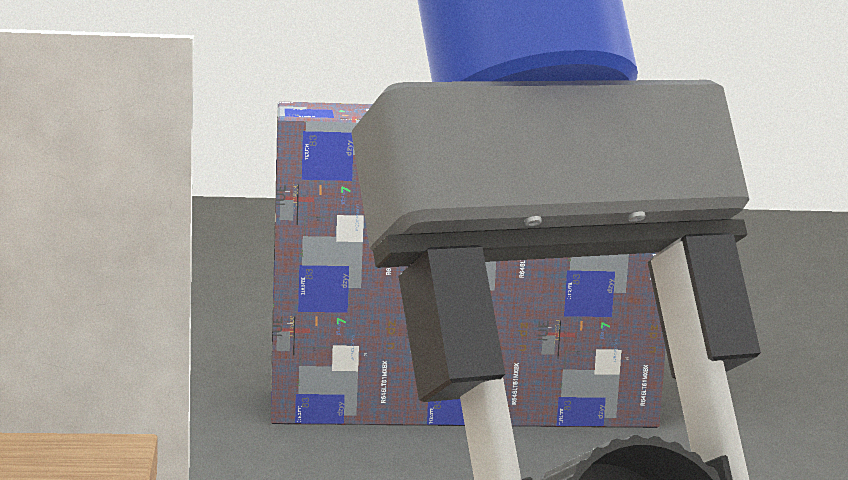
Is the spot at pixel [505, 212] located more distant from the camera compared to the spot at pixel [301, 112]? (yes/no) No.
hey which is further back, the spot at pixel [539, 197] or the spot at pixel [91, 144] The spot at pixel [91, 144].
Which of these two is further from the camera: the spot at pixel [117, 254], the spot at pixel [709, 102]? The spot at pixel [117, 254].
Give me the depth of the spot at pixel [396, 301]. About 3.21 meters.
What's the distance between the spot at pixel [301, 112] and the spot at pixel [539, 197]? About 2.75 meters.
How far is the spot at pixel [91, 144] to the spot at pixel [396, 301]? About 1.98 meters.
